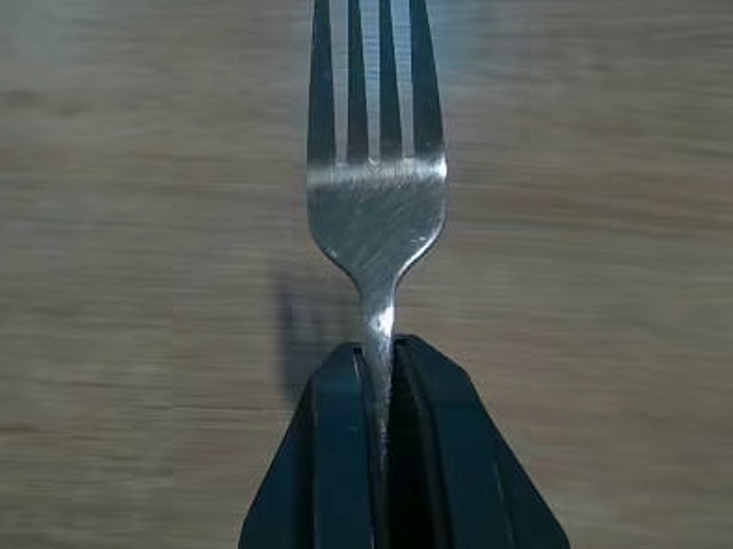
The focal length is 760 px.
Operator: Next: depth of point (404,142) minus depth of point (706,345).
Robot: -2.5 cm
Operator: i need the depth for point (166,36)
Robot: 21.9 cm
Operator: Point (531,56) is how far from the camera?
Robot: 22.2 cm
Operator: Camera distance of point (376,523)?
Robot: 7.2 cm
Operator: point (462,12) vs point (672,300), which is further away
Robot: Point (462,12)
